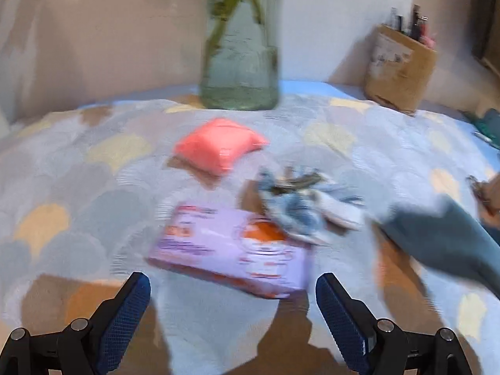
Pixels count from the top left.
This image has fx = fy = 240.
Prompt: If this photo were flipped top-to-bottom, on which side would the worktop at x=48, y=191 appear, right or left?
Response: left

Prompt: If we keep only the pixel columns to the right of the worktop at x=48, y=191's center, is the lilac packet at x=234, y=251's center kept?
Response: yes

